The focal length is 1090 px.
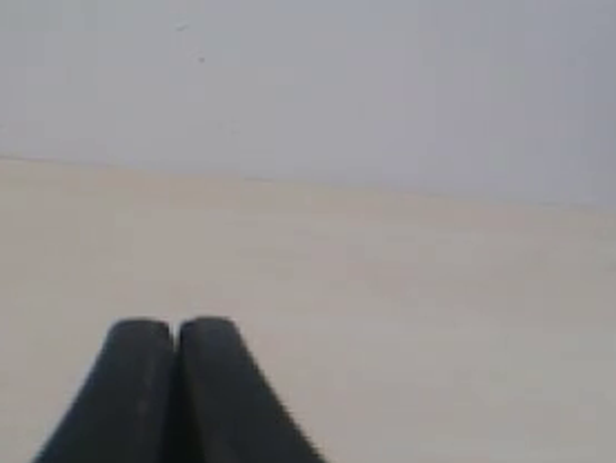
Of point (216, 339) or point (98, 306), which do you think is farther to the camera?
point (98, 306)

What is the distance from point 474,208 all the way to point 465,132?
51 mm

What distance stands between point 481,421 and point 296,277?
0.445 feet

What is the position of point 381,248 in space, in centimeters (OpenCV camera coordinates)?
(4.2, 0.9, 66.3)

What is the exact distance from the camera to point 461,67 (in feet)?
2.28

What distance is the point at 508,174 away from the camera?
2.439 ft

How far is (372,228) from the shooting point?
68.5 centimetres

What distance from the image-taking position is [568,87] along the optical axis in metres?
0.71

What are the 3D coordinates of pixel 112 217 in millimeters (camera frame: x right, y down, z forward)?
(-114, -8, 640)

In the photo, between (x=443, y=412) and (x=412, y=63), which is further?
(x=412, y=63)

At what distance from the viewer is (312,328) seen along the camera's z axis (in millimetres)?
572

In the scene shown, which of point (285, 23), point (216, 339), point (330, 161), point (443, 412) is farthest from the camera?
point (330, 161)

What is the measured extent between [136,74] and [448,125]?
0.20m

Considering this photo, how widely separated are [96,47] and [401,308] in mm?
236

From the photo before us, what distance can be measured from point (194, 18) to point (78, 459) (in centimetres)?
58.3

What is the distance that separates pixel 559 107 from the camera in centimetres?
72.1

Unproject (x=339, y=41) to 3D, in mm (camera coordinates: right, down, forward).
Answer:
(20, -116, 672)

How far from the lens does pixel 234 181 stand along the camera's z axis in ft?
2.33

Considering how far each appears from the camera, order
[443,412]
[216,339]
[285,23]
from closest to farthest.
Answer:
[216,339] < [443,412] < [285,23]

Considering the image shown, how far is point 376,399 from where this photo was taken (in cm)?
52.7

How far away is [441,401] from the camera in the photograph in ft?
1.75

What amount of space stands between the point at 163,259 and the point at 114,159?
11.6 centimetres

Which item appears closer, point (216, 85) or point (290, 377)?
point (290, 377)
